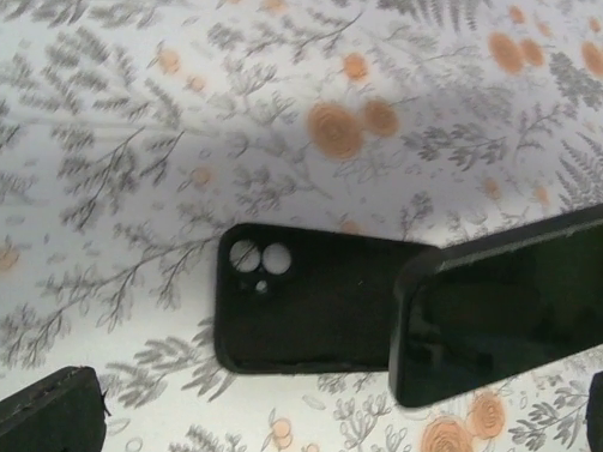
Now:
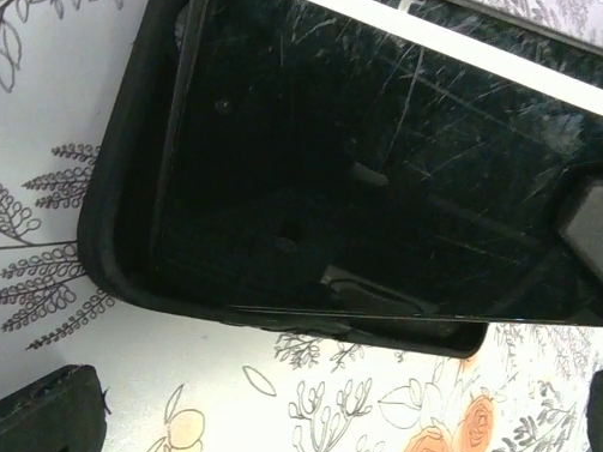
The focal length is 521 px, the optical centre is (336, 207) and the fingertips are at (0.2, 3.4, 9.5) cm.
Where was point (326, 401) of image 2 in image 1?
[357, 408]
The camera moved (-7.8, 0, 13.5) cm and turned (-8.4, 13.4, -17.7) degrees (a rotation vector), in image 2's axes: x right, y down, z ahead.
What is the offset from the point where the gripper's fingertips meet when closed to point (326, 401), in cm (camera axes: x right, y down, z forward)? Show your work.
Match in image 1: (357, 408)
Lens distortion: small
Corrected for the turn = (357, 408) rotated by (8.4, -13.4, 17.7) degrees = (187, 308)
Shift in x = 187 - 326 = -139 px
Pixels from centre = 187 - 336 = -149 px
Depth = (focal length * move right - pixels from centre * move ahead) / shift = (521 * (-7.8) - (-149) * 13.5) / (-139) = (-4063.8 - (-2011.5)) / (-139) = -2052.3 / (-139) = 14.8 cm
Right of the camera = (x - centre x) * depth / focal length = (326 - 336) * 14.8 / 521 = -0.3 cm
Down from the camera = (y - centre y) * depth / focal length = (401 - 207) * 14.8 / 521 = 5.5 cm
Offset = (right, down, depth) - fingertips = (-0.3, 5.5, 14.8) - (0.2, 3.4, 9.5) = (-0.5, 2.1, 5.3) cm
Between the fingers? no
